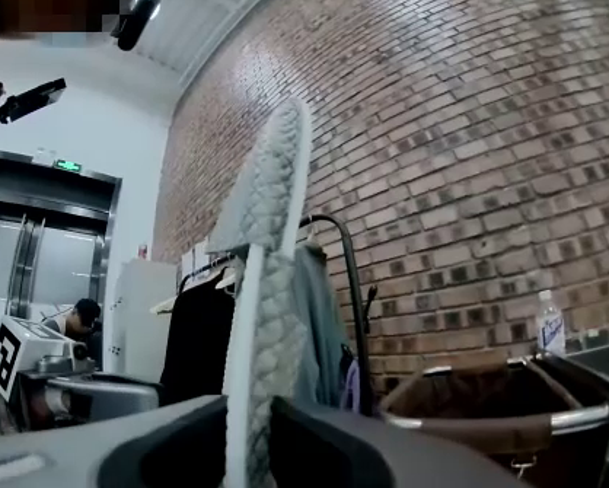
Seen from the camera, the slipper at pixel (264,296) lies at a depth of 9.4 centimetres.
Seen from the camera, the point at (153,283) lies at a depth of 152.2 centimetres.
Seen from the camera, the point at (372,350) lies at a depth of 68.7 centimetres.
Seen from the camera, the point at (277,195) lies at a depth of 11.5 centimetres.
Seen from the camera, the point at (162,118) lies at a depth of 324.8 centimetres.
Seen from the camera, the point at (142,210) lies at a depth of 247.6 centimetres.
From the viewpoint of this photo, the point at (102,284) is 179.3 centimetres away.
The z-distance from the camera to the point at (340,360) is 50.6 centimetres.
